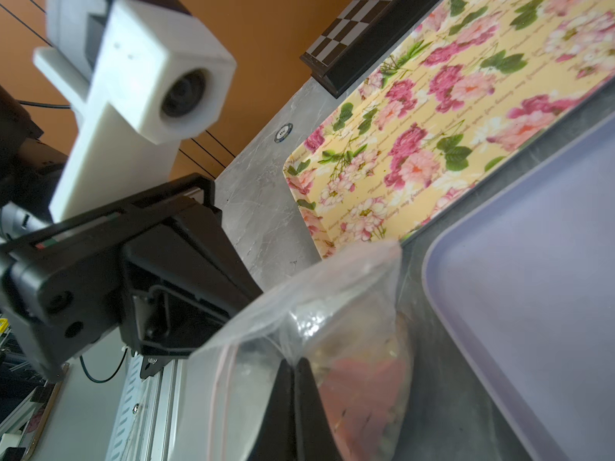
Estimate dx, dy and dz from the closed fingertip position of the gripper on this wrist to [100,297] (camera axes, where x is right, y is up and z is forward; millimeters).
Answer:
(-78, 24, 2)

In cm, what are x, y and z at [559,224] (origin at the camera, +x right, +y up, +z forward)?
(13.3, 0.3, 14.4)

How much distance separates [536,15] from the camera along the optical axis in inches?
8.65

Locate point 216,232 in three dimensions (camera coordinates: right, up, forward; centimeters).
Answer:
(-4.4, -0.1, 12.3)

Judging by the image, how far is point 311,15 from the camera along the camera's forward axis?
0.498 m

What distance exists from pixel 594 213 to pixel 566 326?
0.187 ft

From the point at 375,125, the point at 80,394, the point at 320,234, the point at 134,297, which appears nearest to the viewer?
the point at 134,297

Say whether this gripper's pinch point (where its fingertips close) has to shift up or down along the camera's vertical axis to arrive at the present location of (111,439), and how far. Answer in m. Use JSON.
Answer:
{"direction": "down", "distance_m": 0.192}

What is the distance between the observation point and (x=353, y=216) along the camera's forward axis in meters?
0.239

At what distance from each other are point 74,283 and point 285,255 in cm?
20.0

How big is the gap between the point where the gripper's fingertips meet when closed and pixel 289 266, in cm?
17.1

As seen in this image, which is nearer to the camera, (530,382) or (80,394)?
(530,382)

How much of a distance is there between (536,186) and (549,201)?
11mm

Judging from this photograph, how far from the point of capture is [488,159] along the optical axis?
0.608ft

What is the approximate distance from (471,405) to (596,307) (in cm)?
6.8

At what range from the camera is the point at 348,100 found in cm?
32.6

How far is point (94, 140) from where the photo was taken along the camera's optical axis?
0.083 metres

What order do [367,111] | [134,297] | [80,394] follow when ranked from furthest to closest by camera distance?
[80,394] → [367,111] → [134,297]

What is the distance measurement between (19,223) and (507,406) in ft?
0.799

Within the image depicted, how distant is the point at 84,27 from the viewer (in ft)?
0.223

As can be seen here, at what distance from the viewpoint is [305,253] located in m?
0.261

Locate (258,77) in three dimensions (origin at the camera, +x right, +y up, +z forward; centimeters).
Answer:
(-10.5, 30.2, 53.3)

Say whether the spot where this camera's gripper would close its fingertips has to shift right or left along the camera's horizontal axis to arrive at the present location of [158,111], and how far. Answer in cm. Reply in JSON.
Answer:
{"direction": "left", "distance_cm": 4.1}

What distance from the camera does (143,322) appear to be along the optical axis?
116mm

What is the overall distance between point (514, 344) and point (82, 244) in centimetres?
19.4

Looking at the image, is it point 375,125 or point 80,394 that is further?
point 80,394

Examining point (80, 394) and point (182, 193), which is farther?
point (80, 394)
